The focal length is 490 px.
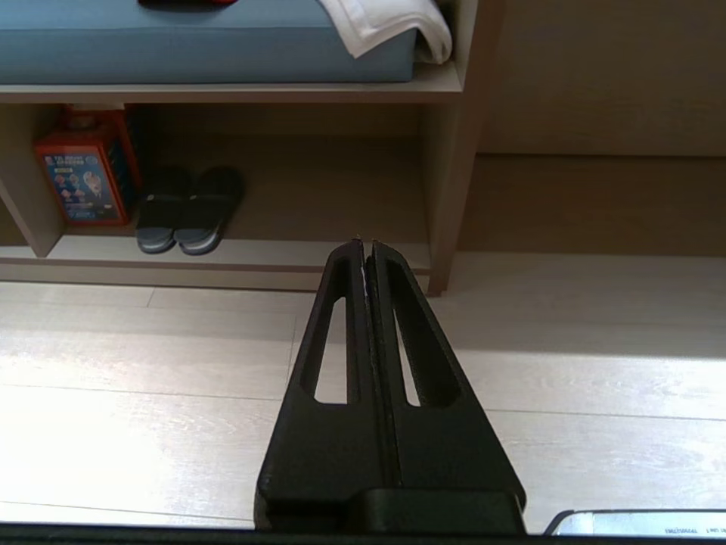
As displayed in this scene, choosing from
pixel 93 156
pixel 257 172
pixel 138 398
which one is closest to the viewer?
pixel 138 398

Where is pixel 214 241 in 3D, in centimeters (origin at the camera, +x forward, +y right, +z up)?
(97.6, -30.3, 6.3)

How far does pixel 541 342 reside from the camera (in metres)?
0.934

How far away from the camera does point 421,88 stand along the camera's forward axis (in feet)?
2.353

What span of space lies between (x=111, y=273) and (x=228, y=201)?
0.286 meters

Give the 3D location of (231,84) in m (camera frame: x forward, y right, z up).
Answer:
(0.723, -0.198, 0.283)

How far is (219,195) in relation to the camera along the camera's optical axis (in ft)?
3.450

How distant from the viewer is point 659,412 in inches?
33.05

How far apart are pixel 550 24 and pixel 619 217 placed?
46.7 cm

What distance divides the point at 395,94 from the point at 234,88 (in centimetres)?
23.7

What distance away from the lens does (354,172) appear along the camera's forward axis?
46.28 inches

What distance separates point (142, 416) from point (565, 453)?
0.684 meters

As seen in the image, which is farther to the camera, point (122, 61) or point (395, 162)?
point (395, 162)

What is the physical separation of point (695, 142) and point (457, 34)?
93.0cm

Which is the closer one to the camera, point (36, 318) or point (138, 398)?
point (138, 398)

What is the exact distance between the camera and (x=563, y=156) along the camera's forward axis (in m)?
1.363

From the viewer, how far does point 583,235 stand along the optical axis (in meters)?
1.143

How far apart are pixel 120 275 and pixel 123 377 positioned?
0.767 feet

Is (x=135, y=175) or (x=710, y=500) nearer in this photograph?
(x=710, y=500)

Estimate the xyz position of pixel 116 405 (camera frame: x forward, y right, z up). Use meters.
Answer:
(0.802, -0.424, -0.227)

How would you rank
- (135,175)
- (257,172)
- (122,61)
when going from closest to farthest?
(122,61) → (135,175) → (257,172)

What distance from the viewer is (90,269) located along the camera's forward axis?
0.961m

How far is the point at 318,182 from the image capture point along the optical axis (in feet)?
3.773
